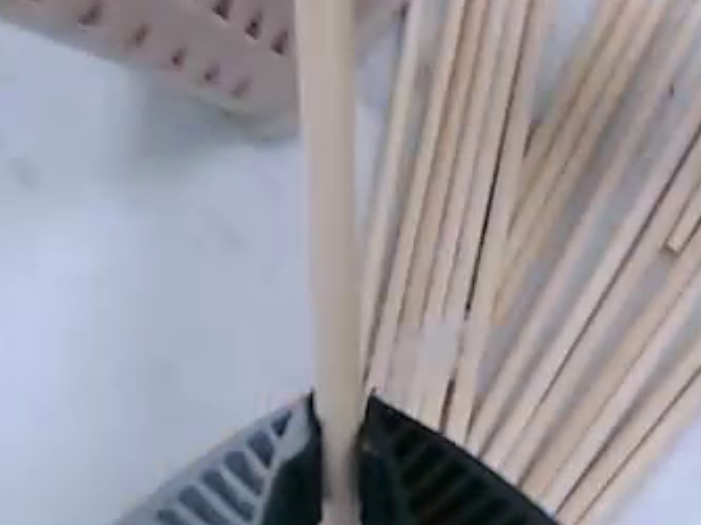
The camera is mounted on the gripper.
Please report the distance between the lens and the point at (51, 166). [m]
0.297 meters
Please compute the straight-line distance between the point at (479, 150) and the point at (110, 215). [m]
0.115 meters
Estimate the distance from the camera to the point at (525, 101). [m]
0.252 meters
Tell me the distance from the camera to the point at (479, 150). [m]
0.257 meters
